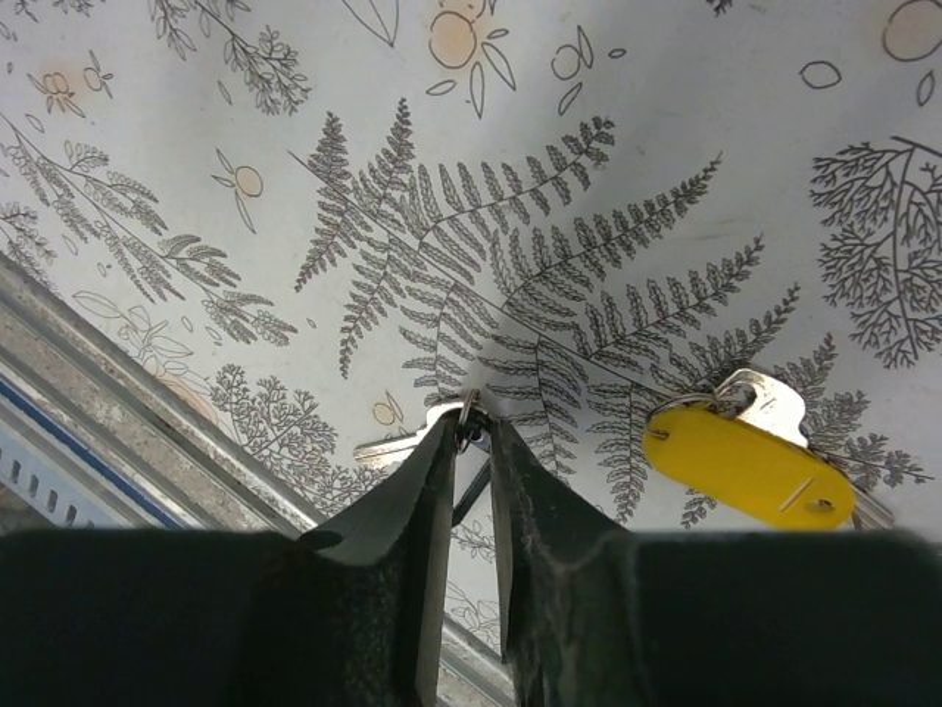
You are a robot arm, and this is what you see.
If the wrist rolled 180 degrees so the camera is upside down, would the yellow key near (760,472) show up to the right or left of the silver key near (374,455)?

left

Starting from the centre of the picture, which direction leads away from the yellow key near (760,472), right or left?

left

